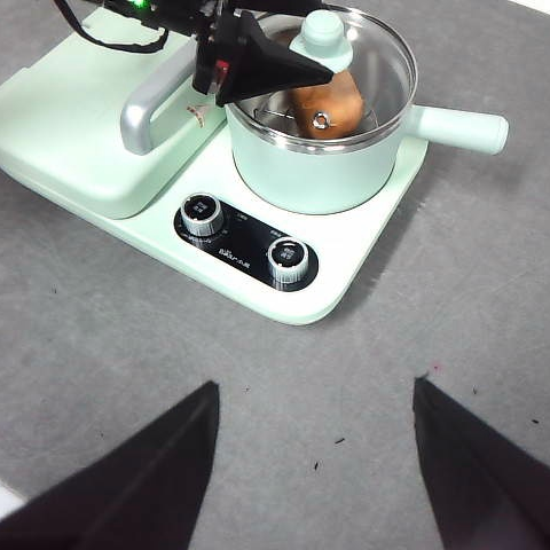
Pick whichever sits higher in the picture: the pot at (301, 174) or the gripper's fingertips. The pot at (301, 174) is higher in the picture.
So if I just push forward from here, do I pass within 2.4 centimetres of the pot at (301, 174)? Yes.
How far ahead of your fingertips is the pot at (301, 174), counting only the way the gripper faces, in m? 0.303 metres more.
